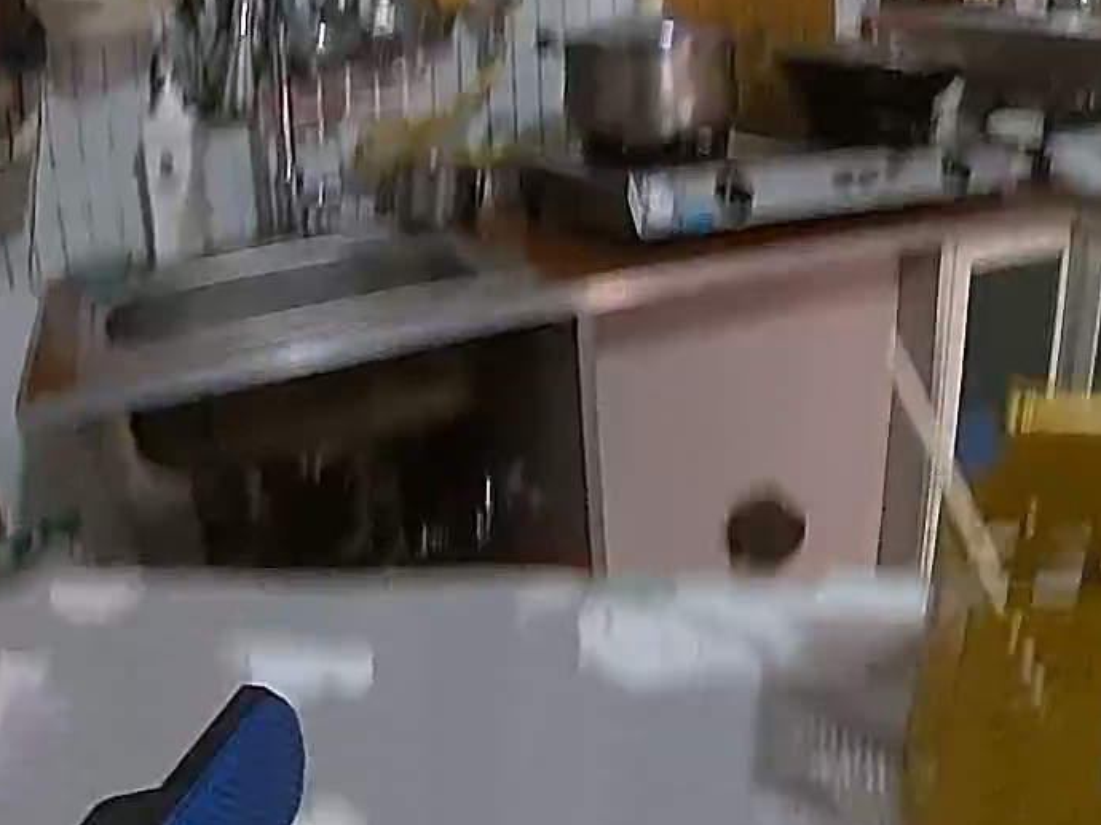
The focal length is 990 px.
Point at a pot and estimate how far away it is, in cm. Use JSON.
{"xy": [650, 83], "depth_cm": 125.6}
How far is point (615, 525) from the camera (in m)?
1.257
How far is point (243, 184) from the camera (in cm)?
133.2
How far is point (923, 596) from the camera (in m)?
0.506
